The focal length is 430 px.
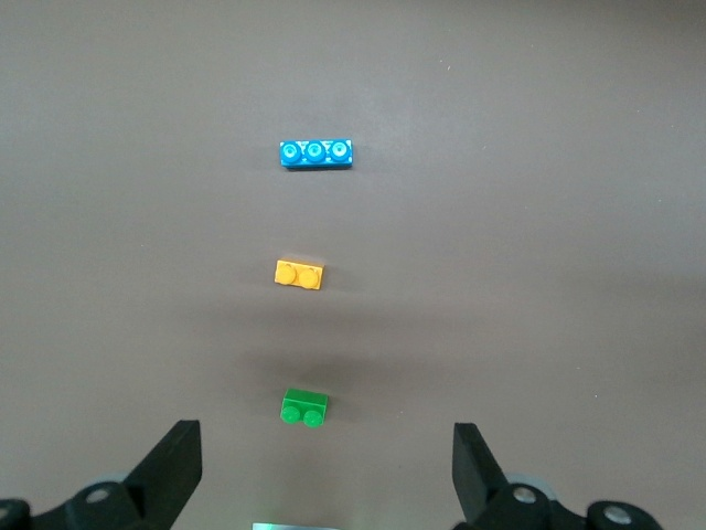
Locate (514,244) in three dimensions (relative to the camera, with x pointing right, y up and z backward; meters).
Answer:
(0.229, 0.037, -0.619)

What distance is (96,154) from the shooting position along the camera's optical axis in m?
0.595

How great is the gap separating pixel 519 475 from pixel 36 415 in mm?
749

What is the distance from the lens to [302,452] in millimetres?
667

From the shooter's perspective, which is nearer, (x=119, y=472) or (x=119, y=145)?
(x=119, y=145)

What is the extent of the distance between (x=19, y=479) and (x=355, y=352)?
57.1 centimetres

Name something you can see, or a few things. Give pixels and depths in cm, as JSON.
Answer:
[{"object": "green two-stud brick", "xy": [306, 409], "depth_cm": 61.2}, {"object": "yellow block", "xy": [299, 274], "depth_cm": 58.0}, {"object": "blue three-stud brick", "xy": [316, 151], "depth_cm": 55.3}]

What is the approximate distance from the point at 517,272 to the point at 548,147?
181 mm

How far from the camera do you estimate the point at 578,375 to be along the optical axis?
0.650m

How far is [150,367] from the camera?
2.114ft

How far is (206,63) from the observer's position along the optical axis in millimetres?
577

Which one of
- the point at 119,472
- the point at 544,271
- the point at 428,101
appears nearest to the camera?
the point at 428,101

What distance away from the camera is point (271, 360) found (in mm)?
644

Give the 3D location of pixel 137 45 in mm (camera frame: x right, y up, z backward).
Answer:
(-296, 303, -573)

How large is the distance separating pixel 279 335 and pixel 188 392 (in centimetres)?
17.0

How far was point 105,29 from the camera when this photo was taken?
0.569m

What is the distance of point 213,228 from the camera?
0.613m

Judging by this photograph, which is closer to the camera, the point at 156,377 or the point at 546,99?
the point at 546,99
